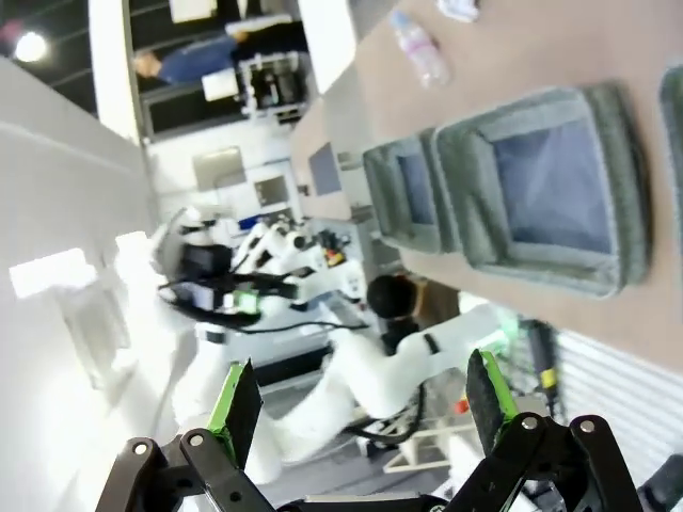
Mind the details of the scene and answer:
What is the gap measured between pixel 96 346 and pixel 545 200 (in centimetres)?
306.1

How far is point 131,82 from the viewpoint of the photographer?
5018 millimetres

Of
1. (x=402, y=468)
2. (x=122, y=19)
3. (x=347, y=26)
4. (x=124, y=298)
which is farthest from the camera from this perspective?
(x=122, y=19)

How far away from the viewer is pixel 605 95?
11.19 inches

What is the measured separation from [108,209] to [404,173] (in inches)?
149.41

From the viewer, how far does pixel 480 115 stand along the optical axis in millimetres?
429

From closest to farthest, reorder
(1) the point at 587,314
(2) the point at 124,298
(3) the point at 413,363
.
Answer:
(1) the point at 587,314
(3) the point at 413,363
(2) the point at 124,298

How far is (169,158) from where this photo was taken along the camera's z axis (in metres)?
5.664

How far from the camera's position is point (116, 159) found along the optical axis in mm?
4198

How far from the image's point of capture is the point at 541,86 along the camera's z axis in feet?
1.338

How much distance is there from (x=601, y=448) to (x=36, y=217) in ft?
9.797

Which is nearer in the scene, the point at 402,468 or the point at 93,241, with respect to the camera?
the point at 402,468

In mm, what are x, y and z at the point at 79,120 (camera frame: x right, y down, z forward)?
(-2601, -1466, 3101)

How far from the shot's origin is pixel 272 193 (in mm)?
6264

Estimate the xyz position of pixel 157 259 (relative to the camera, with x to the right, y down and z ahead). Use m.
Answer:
(-0.257, -0.010, 0.512)

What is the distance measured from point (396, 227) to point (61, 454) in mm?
2119

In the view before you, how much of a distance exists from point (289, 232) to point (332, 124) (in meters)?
0.609

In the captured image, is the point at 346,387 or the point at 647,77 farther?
the point at 346,387

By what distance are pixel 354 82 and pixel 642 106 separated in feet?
4.083

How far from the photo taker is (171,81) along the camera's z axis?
269.0 cm

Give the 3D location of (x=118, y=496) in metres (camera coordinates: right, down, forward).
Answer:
(-0.054, 0.056, 0.073)

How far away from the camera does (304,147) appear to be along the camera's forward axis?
2302 mm

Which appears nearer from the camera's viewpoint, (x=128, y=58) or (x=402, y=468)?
(x=402, y=468)
